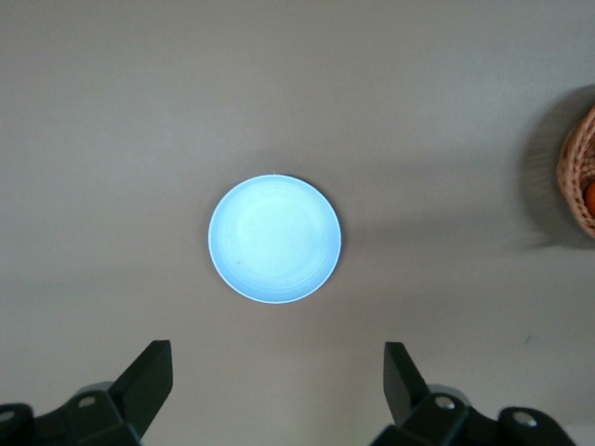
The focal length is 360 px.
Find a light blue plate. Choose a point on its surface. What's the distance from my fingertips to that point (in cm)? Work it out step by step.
Where the fingertips would meet: at (277, 363), depth ≈ 16.4 cm
Light blue plate: at (273, 229), depth ≈ 55.5 cm
Forward = object depth - fingertip depth = 55.5 - 16.4 = 39.1 cm
Right of the fingertips ≈ -3.0 cm
Down from the fingertips ≈ -5.8 cm
Straight-line distance = √(forward² + right² + down²) = √(39.1² + (-3.0)² + (-5.8)²) = 39.6 cm
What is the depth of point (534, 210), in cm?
56.0
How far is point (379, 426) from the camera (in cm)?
63.2
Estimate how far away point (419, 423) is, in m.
0.095
